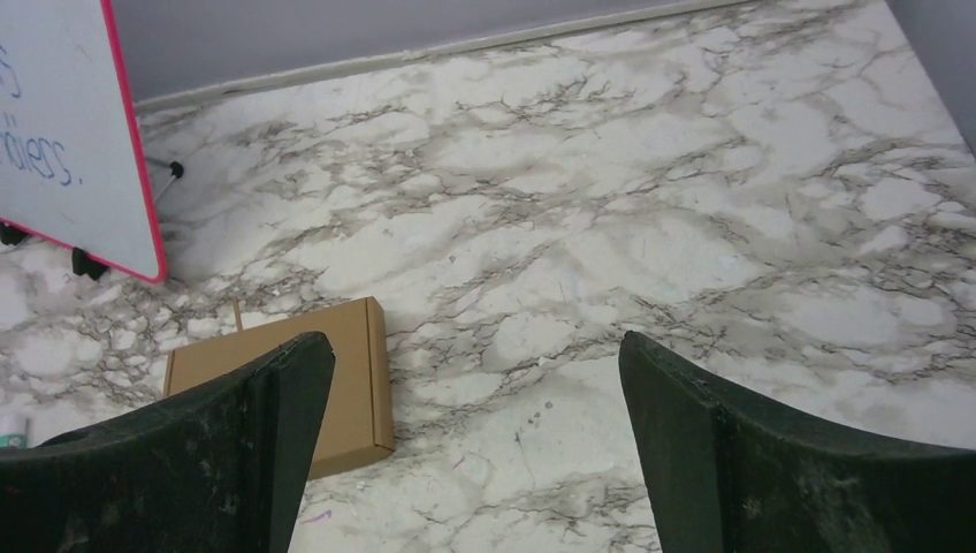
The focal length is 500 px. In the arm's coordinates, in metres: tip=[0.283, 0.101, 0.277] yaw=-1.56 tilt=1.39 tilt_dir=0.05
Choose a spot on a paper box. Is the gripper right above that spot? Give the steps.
Paper box: at (353, 444)
Where the gripper would land: (559, 473)
Offset right in the picture ~ -0.152 m
Offset up in the picture ~ 0.022 m
Picture right, in the arm's axes = (cos(yaw), sin(yaw)) = (cos(-1.56), sin(-1.56)) = (0.011, -1.000)
Picture up, in the arm's axes = (-sin(yaw), cos(yaw)) = (1.000, 0.011)
Move = offset right * picture right + offset up * picture up = -0.152 * (0.011, -1.000) + 0.022 * (1.000, 0.011) = (0.020, 0.152) m
Target = tip + move = (0.283, 0.101) + (0.020, 0.152) = (0.303, 0.253) m
Distance to move = sqrt(0.020**2 + 0.152**2) = 0.153 m
Lined up (within 0.02 m)? 0.153 >= 0.02, so no
